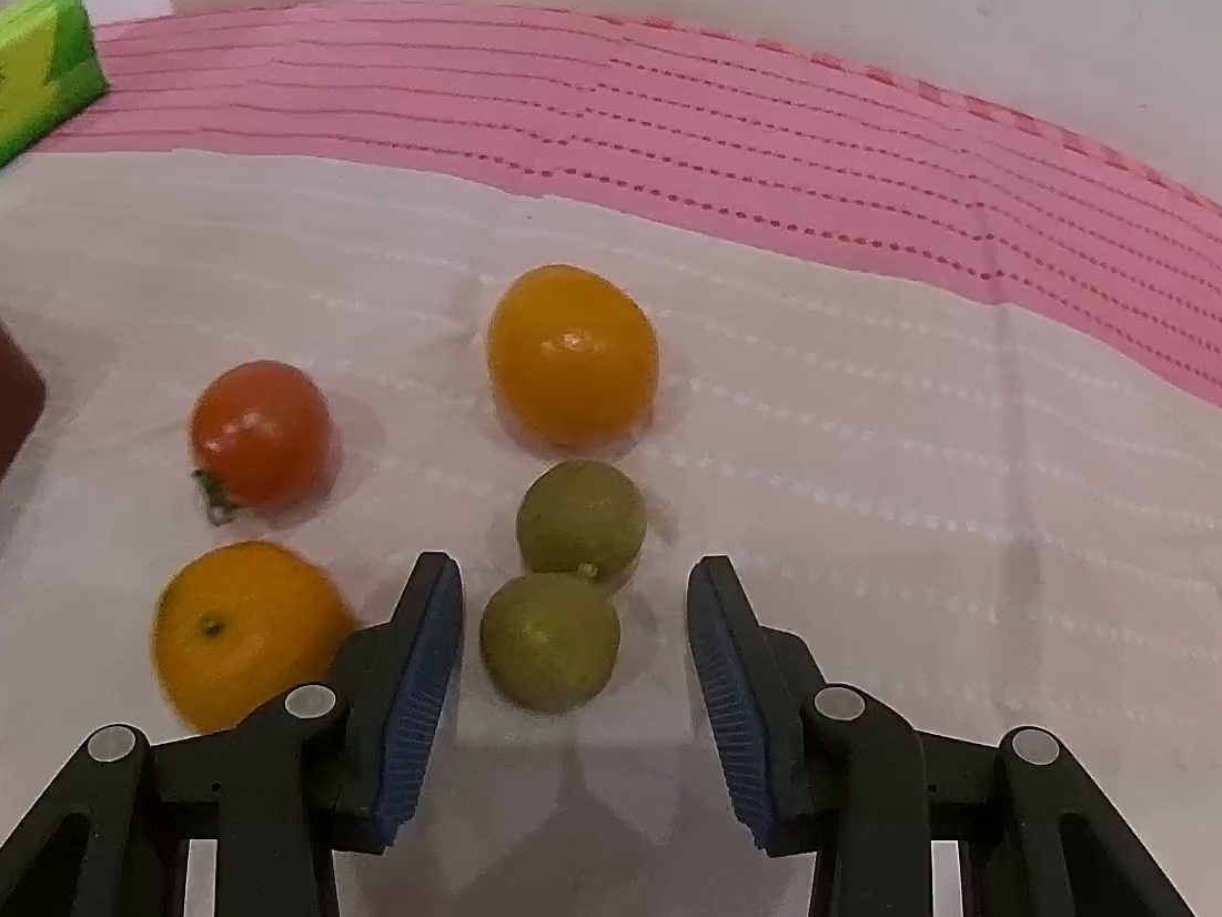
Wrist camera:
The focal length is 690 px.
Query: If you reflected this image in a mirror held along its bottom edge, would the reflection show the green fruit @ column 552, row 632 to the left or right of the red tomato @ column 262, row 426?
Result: right
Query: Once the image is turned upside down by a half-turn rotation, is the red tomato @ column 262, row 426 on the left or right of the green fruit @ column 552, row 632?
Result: right
